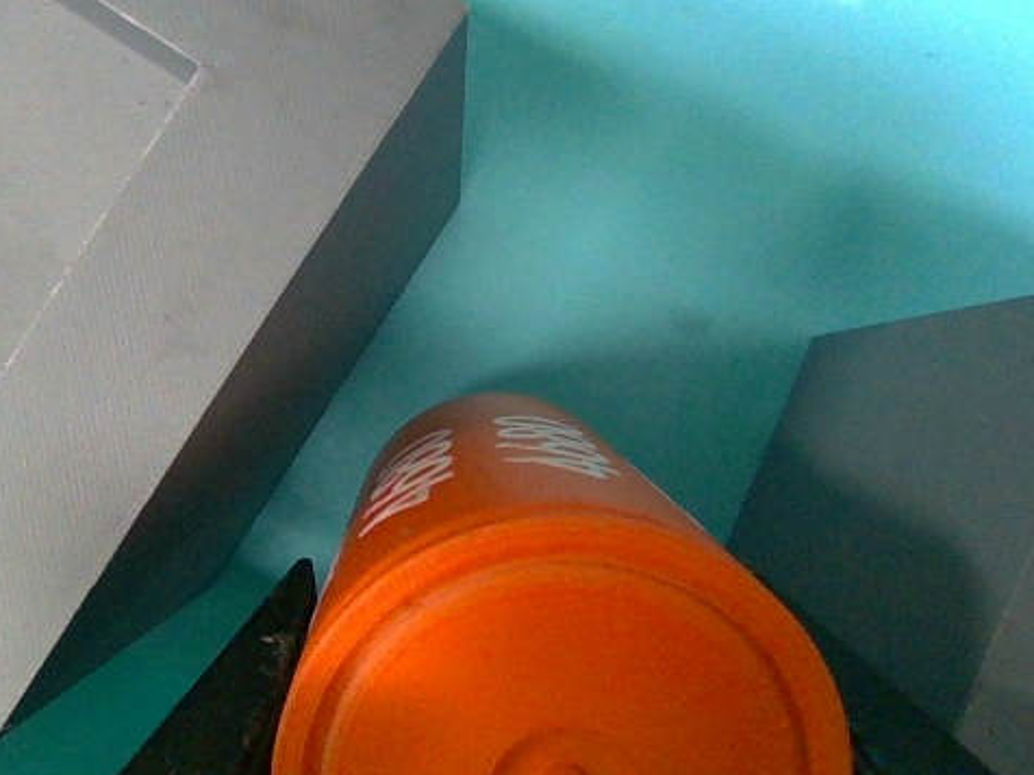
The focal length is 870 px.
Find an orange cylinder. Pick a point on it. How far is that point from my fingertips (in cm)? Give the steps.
Where the fingertips would meet: pixel (495, 584), depth ~ 10.0 cm
Orange cylinder: pixel (552, 700), depth ~ 6.4 cm
Ahead = object depth - fingertip depth = 6.4 - 10.0 = -3.6 cm
Right of the fingertips ~ 0.1 cm
Down from the fingertips ~ 0.0 cm
Distance = sqrt(ahead**2 + right**2 + down**2) = sqrt((-3.6)**2 + 0.1**2 + 0.0**2) = 3.6 cm
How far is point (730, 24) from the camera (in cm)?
16.2
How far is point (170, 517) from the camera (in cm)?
9.8
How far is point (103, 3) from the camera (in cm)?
8.7
